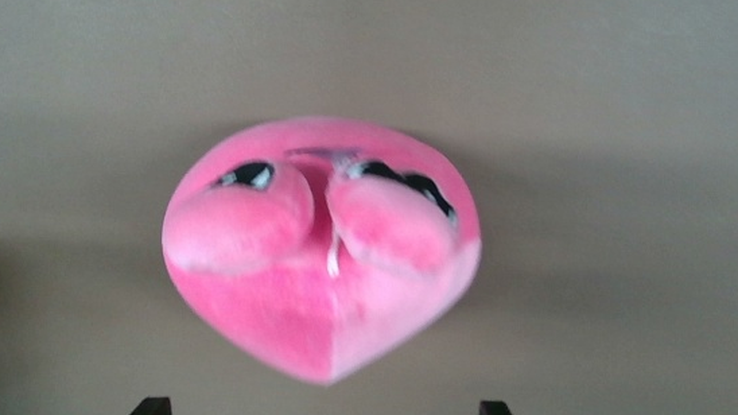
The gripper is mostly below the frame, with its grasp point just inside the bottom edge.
(1) Is the toy seen at (322, 235) still farther away than 13 centimetres along the line the tool tip is pointing? Write 1 for yes and 0 for no.
Solution: 0
(2) Gripper aimed at the toy seen at (322, 235), within 2 centimetres? Write 1 for yes and 0 for no.
Solution: 0
